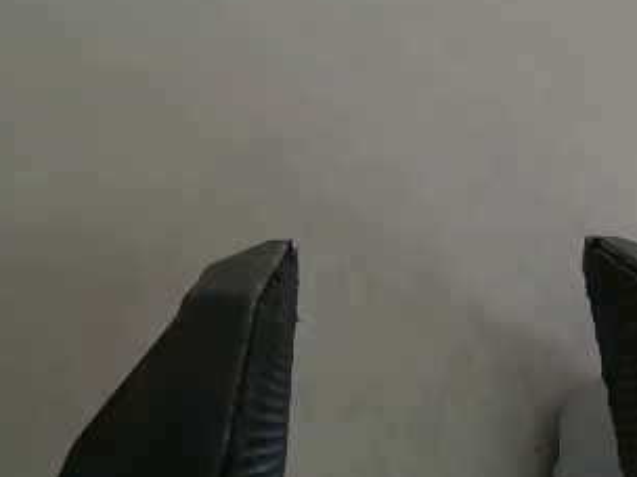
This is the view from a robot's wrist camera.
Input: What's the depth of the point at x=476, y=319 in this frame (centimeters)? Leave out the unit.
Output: 21.1
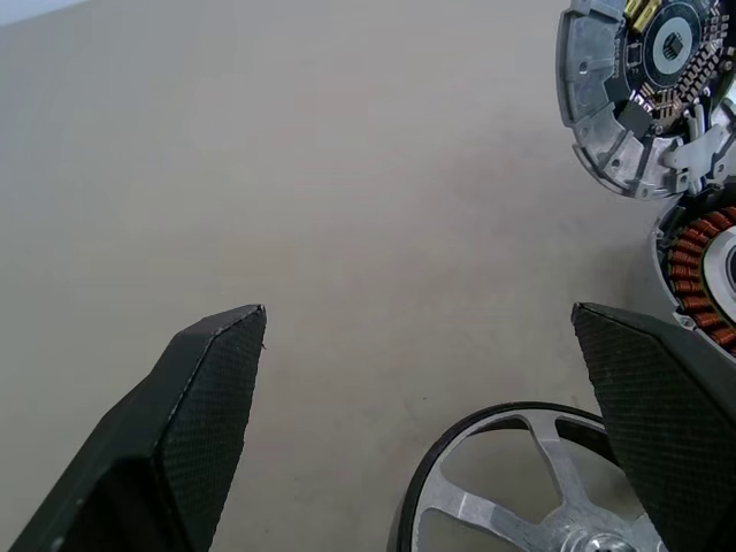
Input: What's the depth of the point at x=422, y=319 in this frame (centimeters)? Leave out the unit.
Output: 14.4
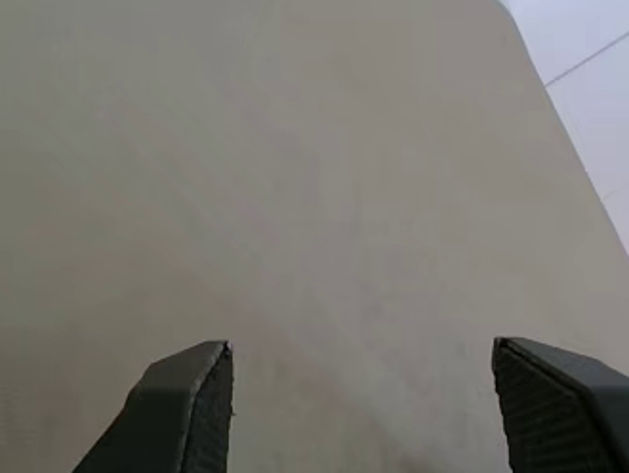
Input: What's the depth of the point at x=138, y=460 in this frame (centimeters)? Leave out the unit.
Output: 6.8
